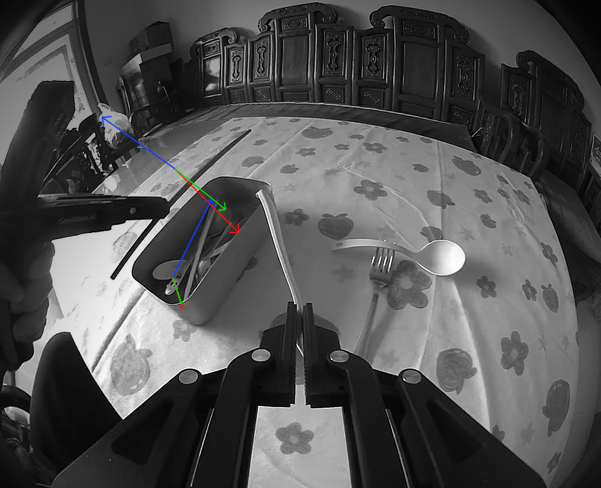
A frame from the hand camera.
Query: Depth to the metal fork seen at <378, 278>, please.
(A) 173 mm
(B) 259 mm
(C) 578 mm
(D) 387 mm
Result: (B) 259 mm
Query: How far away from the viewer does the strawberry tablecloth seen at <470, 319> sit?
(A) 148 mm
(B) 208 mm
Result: (B) 208 mm
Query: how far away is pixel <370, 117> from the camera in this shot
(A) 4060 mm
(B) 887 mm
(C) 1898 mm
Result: (B) 887 mm
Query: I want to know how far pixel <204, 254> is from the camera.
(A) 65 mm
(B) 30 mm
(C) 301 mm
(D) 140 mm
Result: (C) 301 mm
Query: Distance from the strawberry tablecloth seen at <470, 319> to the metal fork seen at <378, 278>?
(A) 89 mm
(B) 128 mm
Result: (B) 128 mm
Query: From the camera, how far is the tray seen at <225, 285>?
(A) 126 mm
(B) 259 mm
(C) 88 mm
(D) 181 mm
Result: (B) 259 mm
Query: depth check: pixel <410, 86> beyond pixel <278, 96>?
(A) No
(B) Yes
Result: (A) No
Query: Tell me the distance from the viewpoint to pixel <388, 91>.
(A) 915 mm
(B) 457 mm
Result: (A) 915 mm
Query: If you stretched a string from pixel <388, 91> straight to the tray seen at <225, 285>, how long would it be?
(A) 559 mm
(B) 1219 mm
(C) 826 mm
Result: (B) 1219 mm
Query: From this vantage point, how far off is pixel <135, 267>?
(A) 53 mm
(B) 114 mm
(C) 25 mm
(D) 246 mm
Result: (D) 246 mm
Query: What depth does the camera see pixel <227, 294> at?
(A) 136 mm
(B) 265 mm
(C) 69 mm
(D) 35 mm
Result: (B) 265 mm
